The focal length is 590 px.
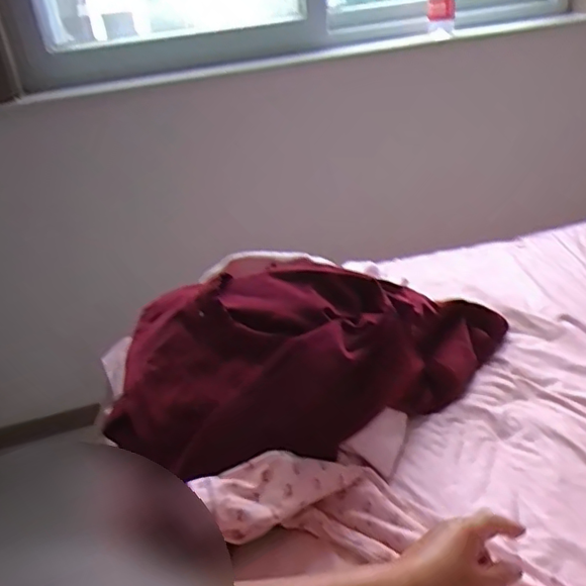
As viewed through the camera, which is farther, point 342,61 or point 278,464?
point 342,61

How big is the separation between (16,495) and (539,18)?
73.96 inches

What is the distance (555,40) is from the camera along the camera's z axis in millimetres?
1712

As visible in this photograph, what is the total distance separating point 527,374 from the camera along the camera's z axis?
869 millimetres

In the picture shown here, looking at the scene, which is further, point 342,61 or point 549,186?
point 549,186

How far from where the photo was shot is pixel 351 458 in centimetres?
71.6

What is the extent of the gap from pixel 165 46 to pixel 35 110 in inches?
12.15

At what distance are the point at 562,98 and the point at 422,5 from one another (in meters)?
0.60

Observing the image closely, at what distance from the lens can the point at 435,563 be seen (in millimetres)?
485

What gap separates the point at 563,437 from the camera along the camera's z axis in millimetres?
754

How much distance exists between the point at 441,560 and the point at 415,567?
2.2cm

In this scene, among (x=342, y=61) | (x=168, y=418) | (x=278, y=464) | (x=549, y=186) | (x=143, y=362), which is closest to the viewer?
(x=278, y=464)

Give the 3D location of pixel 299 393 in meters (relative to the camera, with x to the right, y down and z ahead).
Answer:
(0.008, 0.118, 0.696)

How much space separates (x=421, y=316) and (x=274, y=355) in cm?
26.8

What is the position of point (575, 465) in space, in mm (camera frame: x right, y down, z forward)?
(338, 206, 713)

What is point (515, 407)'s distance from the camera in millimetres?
812

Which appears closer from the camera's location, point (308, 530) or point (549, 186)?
point (308, 530)

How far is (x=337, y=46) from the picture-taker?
1.62 m

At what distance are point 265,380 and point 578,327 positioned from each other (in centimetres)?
54.0

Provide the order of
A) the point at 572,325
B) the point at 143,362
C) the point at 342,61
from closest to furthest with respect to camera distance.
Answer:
the point at 143,362 → the point at 572,325 → the point at 342,61

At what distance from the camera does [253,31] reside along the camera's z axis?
142.5cm

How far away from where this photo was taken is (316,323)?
2.427ft

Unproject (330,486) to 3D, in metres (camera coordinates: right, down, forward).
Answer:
(0.042, 0.216, 0.664)
